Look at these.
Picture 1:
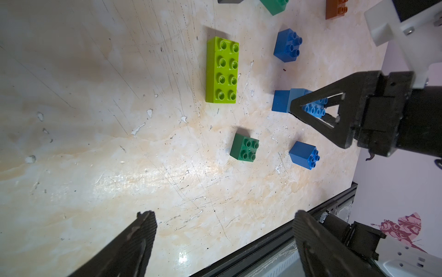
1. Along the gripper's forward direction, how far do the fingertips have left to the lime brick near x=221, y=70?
4.6 inches
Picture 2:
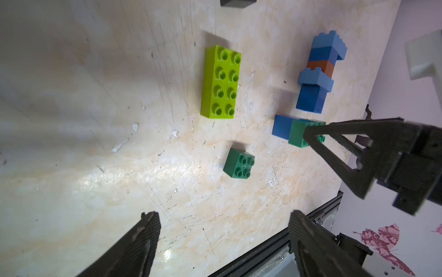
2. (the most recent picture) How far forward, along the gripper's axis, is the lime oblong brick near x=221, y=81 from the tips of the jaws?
3.6 inches
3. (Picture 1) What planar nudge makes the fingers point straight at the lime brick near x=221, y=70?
Left 0.0 inches; up 2.7 inches
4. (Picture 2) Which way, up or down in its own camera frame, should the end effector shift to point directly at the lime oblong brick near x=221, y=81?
Up
